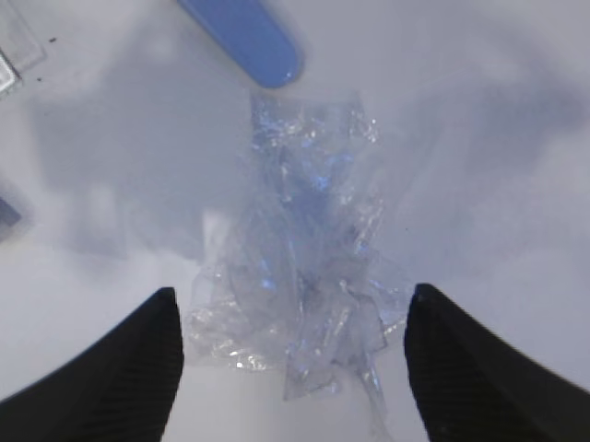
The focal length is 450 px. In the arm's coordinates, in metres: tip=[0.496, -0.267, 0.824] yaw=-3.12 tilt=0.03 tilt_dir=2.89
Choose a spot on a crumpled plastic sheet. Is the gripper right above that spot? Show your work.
Crumpled plastic sheet: at (303, 277)
Spot straight below the gripper: (287, 238)
Gap right in the image ≈ 0.006 m
Gap up in the image ≈ -0.015 m
Image right, in the arm's axes = (cos(yaw), sin(yaw)) = (cos(-3.12), sin(-3.12)) = (-1.000, -0.022)
Image up, in the arm's axes = (-sin(yaw), cos(yaw)) = (0.022, -1.000)
Move = gap right × image right + gap up × image up = 0.006 × (-1.000, -0.022) + (-0.015) × (0.022, -1.000) = (-0.006, 0.015) m
Goal = tip + move = (0.496, -0.267) + (-0.006, 0.015) = (0.490, -0.252) m
Length of the move = √((-0.006)² + 0.015²) = 0.016 m
Lined up (within 0.02 m)? 0.016 < 0.02, so yes
